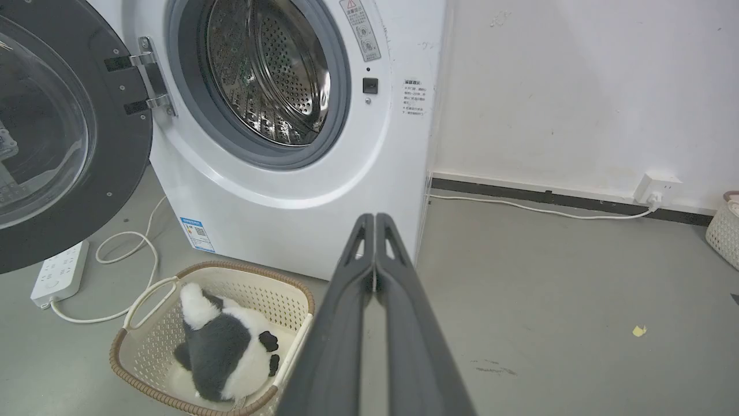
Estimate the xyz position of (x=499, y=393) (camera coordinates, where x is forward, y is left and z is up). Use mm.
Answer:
(511, -242, -350)

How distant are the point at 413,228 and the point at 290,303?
0.284 meters

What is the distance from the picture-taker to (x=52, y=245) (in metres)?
0.452

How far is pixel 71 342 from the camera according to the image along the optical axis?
584 mm

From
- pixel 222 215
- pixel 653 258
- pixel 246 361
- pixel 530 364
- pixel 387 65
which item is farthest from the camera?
pixel 653 258

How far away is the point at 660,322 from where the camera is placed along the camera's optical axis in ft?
1.990

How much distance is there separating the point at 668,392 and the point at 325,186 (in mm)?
755

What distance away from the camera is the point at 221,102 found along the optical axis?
22.88 inches

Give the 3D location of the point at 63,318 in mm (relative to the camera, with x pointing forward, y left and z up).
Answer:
(633, 728, -274)

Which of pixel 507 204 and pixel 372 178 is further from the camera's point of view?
pixel 507 204

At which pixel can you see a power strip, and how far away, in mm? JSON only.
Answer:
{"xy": [58, 281], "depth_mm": 690}

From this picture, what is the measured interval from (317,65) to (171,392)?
2.560ft

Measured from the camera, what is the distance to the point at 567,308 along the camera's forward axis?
2.137 feet

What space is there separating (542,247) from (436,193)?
382mm

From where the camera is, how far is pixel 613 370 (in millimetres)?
531

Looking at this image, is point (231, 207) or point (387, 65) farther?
point (231, 207)

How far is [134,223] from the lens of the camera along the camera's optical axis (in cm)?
93.5

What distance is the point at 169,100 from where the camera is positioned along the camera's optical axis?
532 millimetres
